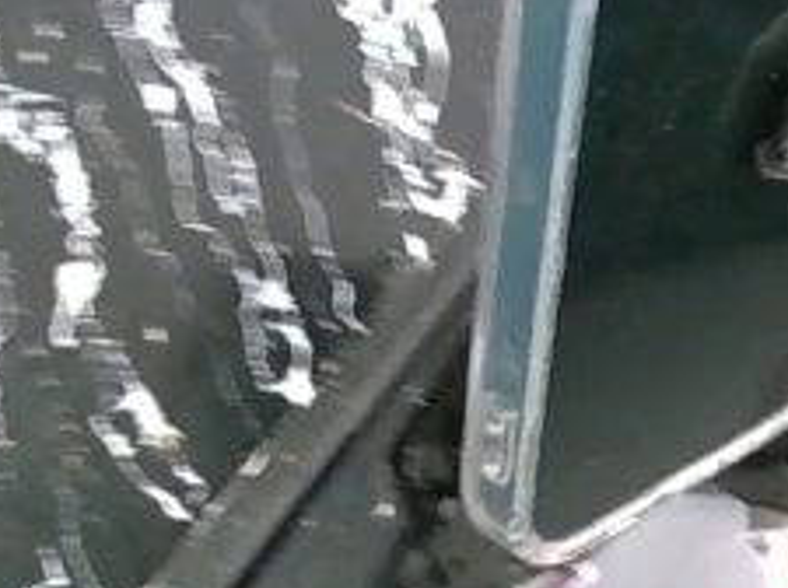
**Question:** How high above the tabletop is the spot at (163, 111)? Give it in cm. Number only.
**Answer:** 0.0

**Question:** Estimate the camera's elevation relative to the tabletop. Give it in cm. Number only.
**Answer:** 23.4

